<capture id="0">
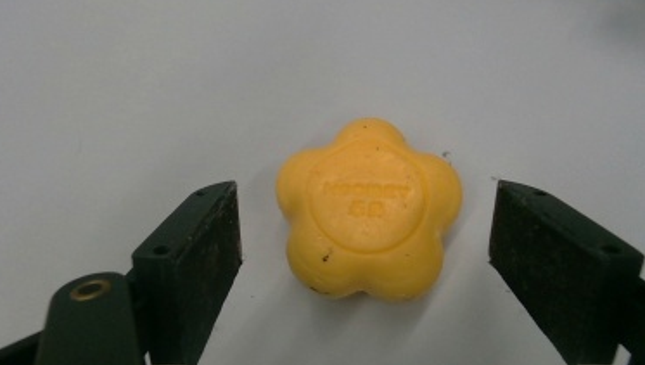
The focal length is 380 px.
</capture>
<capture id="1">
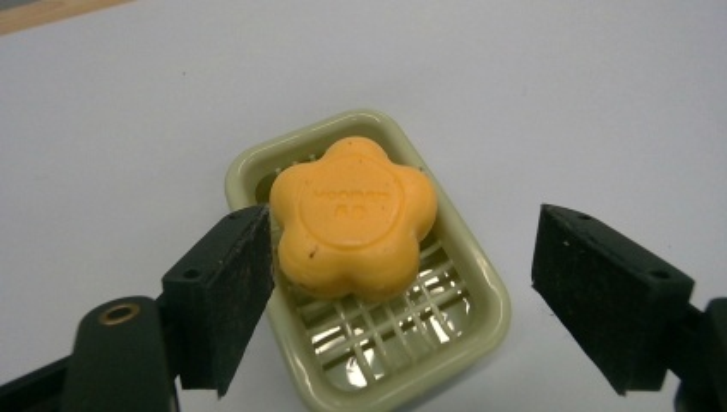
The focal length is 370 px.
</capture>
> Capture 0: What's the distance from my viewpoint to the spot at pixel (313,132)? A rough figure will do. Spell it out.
seventeen centimetres
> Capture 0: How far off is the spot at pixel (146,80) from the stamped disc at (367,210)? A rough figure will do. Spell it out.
fourteen centimetres
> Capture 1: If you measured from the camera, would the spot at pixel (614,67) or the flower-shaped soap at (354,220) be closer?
the flower-shaped soap at (354,220)
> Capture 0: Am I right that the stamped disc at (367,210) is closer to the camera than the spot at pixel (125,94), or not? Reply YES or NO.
YES
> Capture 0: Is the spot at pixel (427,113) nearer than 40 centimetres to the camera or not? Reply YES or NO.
YES
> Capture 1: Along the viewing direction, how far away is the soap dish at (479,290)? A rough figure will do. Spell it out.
fourteen centimetres
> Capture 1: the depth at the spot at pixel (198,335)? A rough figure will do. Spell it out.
seven centimetres
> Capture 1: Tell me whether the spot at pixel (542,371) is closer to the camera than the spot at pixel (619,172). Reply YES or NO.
YES
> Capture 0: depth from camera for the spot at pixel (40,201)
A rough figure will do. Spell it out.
seventeen centimetres
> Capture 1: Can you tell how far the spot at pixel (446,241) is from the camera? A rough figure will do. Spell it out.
sixteen centimetres
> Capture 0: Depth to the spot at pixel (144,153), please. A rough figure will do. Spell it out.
seventeen centimetres
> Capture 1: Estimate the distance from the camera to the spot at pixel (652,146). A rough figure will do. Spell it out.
twenty-one centimetres
